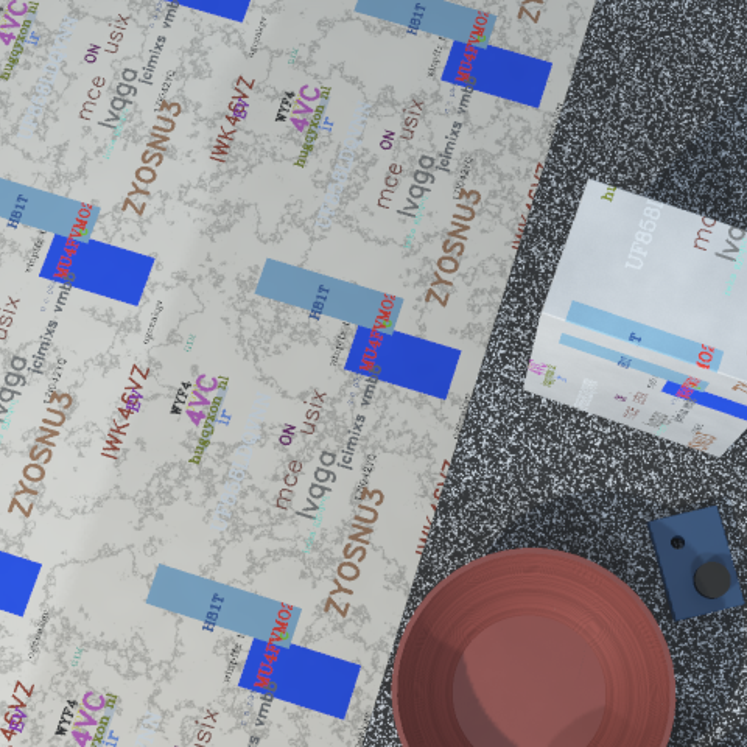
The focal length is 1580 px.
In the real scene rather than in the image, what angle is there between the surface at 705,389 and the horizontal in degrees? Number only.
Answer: 90
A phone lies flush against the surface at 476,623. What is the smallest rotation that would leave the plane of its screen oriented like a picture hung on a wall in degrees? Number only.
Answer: 44
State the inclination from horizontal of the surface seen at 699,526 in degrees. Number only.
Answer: 0
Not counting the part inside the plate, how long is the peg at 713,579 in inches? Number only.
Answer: 0.3
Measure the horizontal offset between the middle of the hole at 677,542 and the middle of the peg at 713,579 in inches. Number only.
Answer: 1.3
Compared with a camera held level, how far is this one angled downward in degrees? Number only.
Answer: 76
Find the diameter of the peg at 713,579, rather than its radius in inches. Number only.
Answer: 0.9
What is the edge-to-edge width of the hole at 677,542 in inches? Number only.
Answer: 0.4
